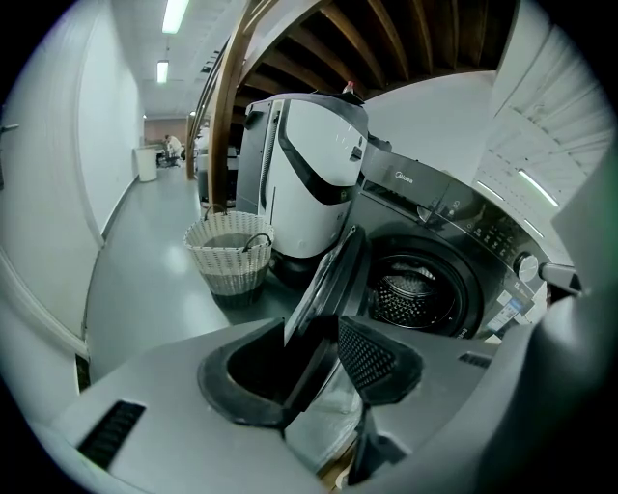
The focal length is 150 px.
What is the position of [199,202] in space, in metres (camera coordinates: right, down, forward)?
(-1.332, -0.544, 1.491)

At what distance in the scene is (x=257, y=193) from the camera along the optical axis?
2.475 ft

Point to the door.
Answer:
(327, 276)

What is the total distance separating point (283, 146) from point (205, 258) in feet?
1.916

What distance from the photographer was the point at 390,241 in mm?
368

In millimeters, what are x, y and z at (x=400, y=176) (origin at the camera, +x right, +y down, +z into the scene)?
(225, -175, 306)

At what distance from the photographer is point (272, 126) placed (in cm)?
56.8

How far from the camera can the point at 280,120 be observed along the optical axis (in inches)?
21.21

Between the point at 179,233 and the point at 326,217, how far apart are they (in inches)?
52.17

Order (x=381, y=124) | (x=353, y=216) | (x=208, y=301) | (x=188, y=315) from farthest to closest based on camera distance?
(x=381, y=124) → (x=208, y=301) → (x=188, y=315) → (x=353, y=216)

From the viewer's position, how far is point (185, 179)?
6.944ft

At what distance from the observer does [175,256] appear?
88.0 centimetres

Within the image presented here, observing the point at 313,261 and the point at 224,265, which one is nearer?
the point at 224,265

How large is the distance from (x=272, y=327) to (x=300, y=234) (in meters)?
0.681

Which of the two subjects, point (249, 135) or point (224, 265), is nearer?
point (224, 265)

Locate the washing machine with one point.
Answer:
[454, 223]

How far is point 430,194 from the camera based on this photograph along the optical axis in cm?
26.9

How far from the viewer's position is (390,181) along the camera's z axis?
327 mm

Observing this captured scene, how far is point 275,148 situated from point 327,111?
0.283m
